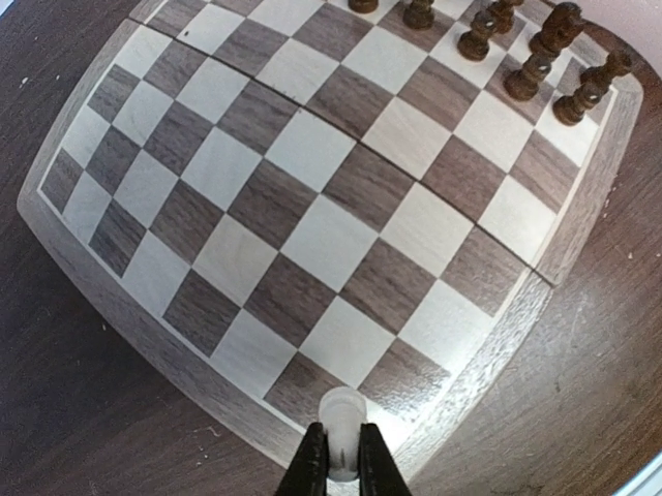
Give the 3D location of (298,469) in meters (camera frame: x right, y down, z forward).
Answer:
(-0.009, 0.047, 0.068)

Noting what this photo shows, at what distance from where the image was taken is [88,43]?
18.5 cm

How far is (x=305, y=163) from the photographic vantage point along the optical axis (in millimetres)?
146

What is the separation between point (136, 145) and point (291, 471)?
16.5 centimetres

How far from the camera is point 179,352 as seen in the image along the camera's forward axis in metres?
0.15

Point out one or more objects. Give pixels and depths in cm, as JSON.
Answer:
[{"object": "board", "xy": [311, 207], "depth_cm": 14.6}]

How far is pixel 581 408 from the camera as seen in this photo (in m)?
0.16

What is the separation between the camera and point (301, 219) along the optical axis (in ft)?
0.48

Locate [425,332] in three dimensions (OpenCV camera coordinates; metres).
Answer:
(0.036, 0.031, 0.142)

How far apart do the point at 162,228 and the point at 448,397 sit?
15.2cm

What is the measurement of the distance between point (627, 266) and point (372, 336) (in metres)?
0.16

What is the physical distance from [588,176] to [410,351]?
0.12 meters

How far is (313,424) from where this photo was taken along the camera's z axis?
0.295ft

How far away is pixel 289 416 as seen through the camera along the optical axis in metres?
0.14

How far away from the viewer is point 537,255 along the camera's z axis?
0.455 feet

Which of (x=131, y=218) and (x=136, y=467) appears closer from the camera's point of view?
(x=131, y=218)

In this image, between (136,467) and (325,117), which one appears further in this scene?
(136,467)

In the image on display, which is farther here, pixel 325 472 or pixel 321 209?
pixel 321 209
